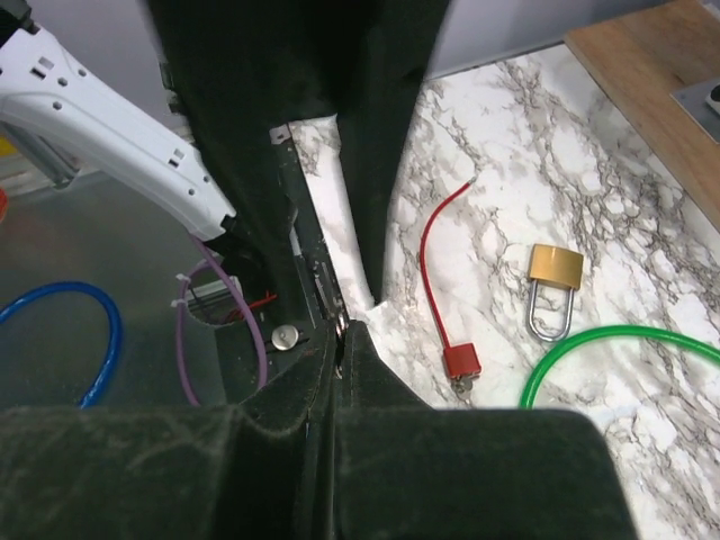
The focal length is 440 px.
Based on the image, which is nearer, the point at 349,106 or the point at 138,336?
the point at 349,106

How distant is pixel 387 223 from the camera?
5.77 inches

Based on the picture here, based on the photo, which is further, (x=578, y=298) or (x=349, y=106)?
(x=578, y=298)

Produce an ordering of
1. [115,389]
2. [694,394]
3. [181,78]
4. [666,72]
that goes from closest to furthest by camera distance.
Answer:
[181,78], [694,394], [115,389], [666,72]

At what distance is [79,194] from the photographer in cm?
62.0

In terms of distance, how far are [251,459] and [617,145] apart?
682 millimetres

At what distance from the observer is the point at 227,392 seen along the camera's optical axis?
1.580 feet

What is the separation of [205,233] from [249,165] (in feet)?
0.995

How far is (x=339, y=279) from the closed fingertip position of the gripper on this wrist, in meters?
0.386

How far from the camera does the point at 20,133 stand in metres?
0.555

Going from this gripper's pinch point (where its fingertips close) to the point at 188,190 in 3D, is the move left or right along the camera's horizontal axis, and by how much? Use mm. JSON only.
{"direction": "left", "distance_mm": 141}

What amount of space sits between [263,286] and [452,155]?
0.309 meters

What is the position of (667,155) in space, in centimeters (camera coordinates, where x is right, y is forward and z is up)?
(39.6, 56.7, 15.1)

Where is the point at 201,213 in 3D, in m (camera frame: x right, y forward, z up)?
(-0.141, 0.385, 0.052)

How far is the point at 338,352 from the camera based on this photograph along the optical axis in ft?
0.364

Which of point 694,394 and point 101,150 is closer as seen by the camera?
point 101,150

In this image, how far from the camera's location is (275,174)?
128 mm

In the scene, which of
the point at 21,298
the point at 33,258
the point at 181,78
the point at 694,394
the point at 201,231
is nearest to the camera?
the point at 181,78

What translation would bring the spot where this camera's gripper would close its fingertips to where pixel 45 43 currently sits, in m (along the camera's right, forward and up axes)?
(-0.217, 0.158, 0.181)

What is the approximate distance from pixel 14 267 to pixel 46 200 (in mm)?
106

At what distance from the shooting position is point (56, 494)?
0.031m

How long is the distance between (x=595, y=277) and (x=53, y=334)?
64.6 cm

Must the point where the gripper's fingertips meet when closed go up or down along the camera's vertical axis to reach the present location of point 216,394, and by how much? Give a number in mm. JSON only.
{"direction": "down", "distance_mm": 114}

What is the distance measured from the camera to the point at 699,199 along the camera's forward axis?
539 mm

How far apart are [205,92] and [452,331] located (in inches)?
16.78

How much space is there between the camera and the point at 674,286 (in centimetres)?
49.9

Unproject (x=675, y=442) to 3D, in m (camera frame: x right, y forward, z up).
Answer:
(0.307, 0.428, -0.167)
